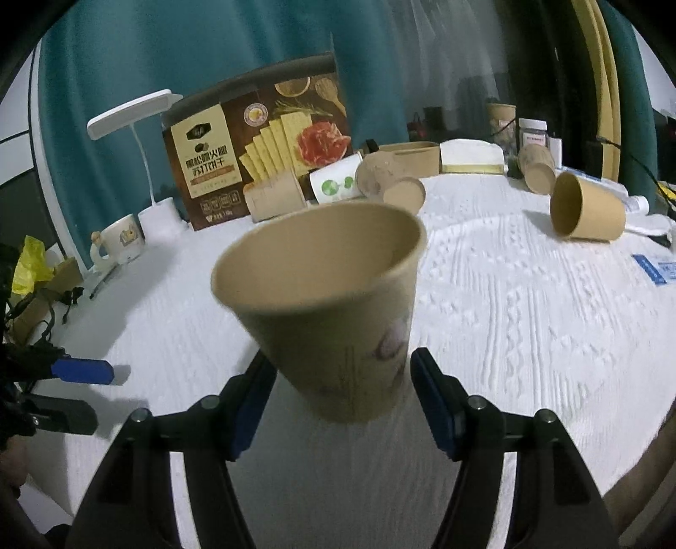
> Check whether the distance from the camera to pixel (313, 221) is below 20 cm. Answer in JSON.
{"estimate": true}
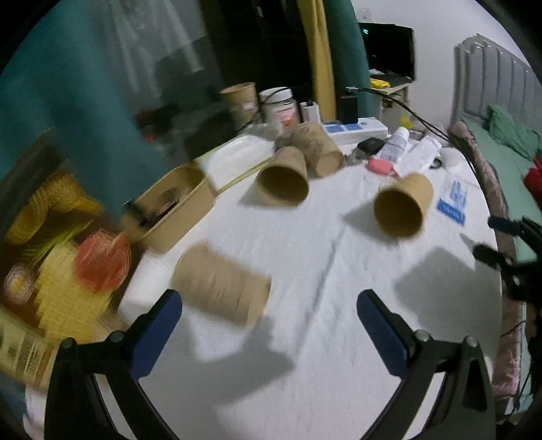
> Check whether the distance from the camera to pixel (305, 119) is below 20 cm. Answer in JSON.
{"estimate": false}
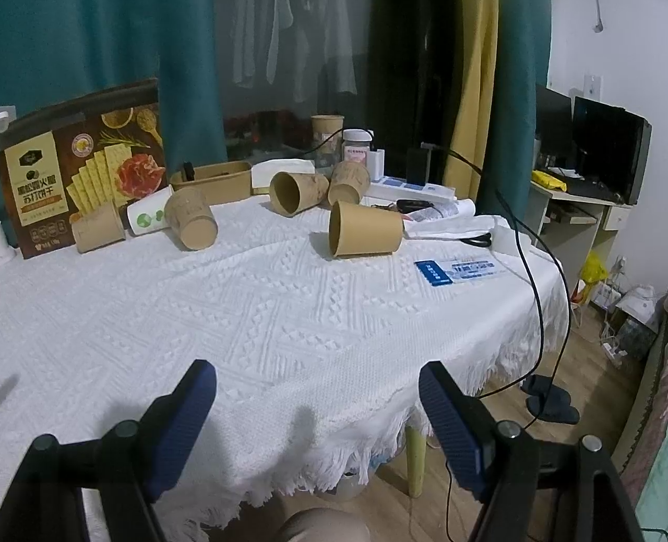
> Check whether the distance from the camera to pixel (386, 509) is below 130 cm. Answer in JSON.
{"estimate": true}
